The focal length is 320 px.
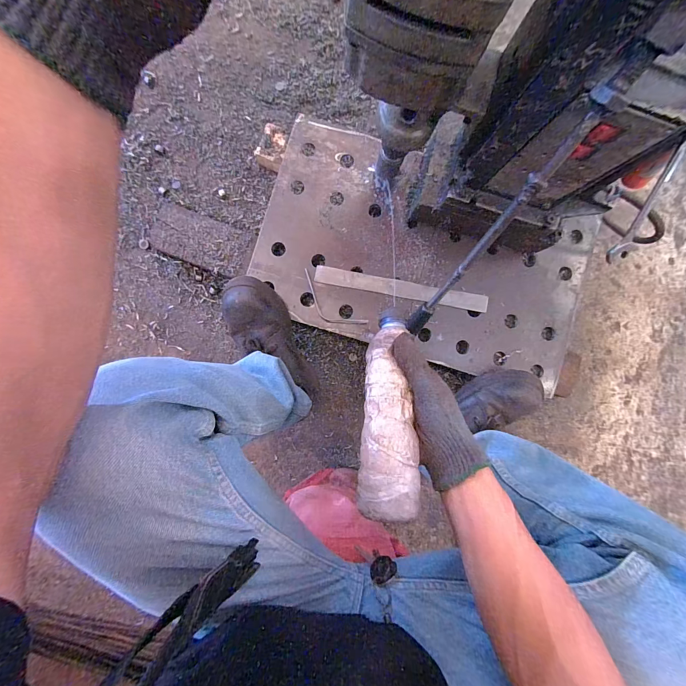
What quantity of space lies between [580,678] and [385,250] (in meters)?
0.554

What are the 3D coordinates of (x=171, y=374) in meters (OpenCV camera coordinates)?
(-0.144, 0.026, 0.268)

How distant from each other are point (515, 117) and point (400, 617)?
0.551 m

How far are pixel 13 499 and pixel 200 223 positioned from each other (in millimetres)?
582

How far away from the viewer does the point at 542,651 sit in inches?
10.11

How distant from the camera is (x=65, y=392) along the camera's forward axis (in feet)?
0.530

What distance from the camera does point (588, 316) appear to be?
0.724 m

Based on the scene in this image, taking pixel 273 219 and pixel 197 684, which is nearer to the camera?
pixel 197 684

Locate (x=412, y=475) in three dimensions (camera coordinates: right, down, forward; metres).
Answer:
(0.065, 0.125, 0.307)

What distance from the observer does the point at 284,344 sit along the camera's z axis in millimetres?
555

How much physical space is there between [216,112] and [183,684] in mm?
885

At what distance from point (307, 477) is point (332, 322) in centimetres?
33.2

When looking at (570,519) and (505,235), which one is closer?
(570,519)

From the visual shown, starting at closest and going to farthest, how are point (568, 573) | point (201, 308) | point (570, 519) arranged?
point (568, 573), point (570, 519), point (201, 308)

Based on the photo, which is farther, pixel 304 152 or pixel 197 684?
pixel 304 152

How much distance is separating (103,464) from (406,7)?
39.2cm

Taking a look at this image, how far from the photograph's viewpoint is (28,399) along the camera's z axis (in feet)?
0.474

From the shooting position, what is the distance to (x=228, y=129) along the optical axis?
26.88 inches

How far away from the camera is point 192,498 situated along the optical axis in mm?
242

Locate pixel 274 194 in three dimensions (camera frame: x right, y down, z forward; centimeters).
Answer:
(-12.7, -27.5, 59.1)

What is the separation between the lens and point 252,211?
2.222 ft

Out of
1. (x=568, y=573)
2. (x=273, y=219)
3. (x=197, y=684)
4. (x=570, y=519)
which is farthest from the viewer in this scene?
(x=273, y=219)

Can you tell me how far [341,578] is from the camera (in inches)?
15.09
